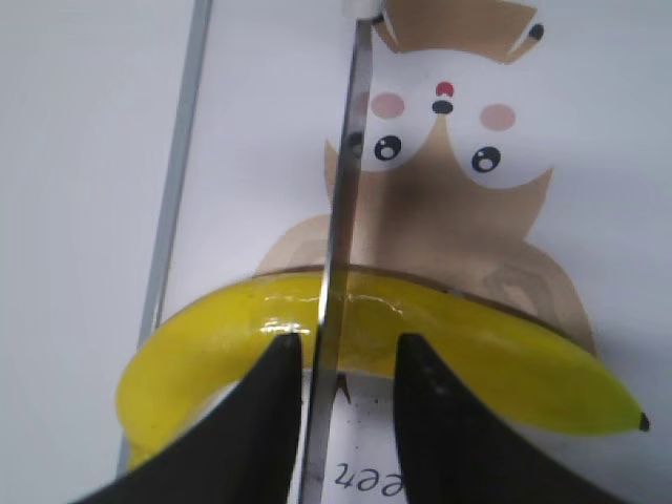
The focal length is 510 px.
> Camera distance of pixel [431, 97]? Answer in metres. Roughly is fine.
0.19
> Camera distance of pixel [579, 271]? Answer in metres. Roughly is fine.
0.19
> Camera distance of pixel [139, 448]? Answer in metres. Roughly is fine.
0.18
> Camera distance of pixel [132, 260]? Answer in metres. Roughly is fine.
0.21
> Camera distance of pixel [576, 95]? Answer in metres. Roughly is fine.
0.19
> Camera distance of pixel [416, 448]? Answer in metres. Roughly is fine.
0.10
